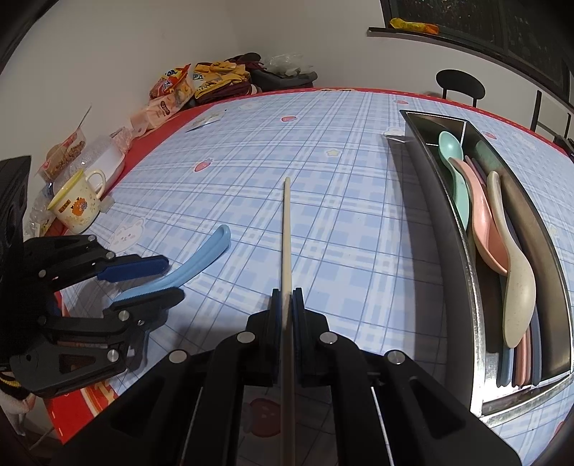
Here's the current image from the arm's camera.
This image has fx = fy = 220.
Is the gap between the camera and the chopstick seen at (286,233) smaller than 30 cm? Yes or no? yes
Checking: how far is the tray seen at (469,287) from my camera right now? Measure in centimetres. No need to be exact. approx. 7 cm
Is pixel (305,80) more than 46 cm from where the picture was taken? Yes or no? yes
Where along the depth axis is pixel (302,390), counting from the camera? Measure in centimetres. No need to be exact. approx. 10 cm
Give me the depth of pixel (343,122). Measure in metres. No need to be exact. approx. 0.28 m
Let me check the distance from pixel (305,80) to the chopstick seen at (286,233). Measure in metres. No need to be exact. approx. 1.00 m
